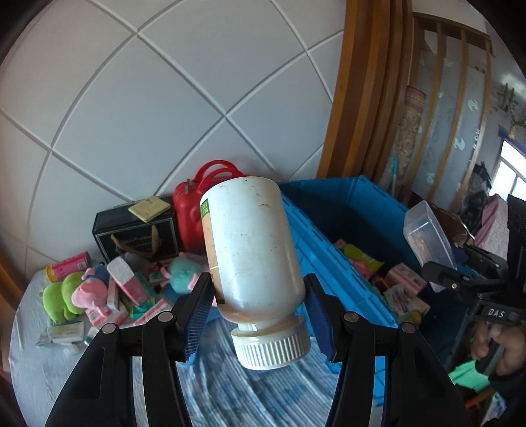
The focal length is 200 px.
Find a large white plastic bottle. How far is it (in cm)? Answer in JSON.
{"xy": [252, 260], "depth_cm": 9.3}
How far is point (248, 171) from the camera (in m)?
0.78
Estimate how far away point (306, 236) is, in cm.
38.0
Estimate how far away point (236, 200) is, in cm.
10.1
